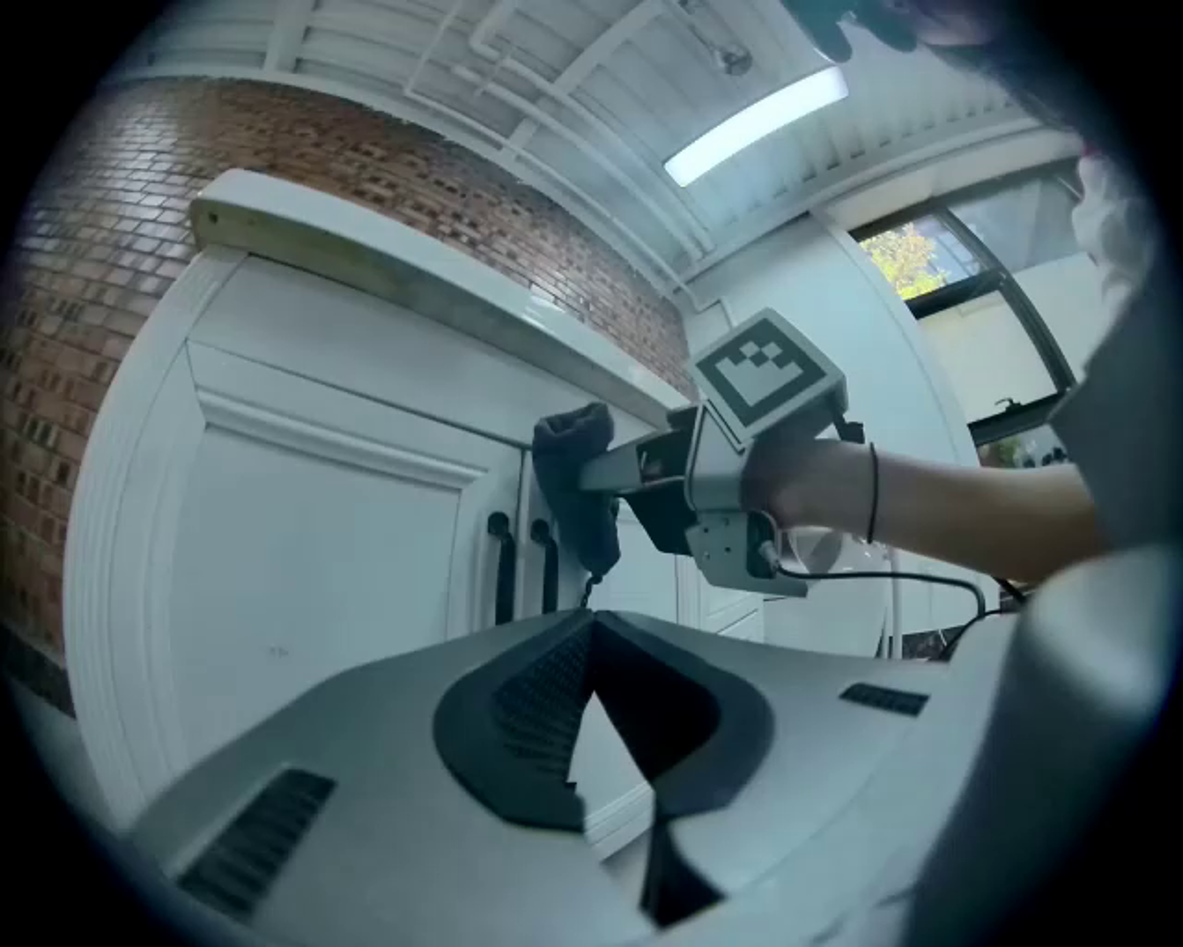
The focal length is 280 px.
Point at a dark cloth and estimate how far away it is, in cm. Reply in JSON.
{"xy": [573, 439], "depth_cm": 21.6}
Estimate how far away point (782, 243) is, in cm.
159.6
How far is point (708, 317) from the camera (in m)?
2.048
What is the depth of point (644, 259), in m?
1.918
